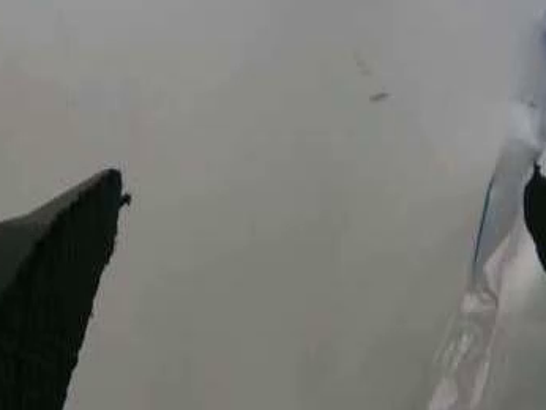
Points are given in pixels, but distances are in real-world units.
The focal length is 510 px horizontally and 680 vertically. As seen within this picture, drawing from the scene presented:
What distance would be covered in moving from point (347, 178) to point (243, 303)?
0.334 ft

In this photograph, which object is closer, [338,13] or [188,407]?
[338,13]

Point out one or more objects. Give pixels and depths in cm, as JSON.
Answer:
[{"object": "wall", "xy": [172, 14], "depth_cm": 33.8}]

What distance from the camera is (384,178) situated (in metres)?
0.35

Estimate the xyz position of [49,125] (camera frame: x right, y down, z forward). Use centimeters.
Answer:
(-15.5, -4.2, 35.5)

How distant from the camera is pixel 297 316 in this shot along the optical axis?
0.38 m

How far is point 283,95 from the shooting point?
1.135ft

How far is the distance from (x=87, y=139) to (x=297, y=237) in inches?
6.12

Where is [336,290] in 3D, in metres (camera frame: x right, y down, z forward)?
(0.047, 0.046, 0.372)

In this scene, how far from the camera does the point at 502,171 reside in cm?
35.0

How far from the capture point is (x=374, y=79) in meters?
0.34

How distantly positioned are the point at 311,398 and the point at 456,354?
0.11m

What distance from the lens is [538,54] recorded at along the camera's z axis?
33.2cm

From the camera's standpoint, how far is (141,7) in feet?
1.11

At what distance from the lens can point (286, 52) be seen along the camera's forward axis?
1.117ft

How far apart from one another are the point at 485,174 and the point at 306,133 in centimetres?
12.6
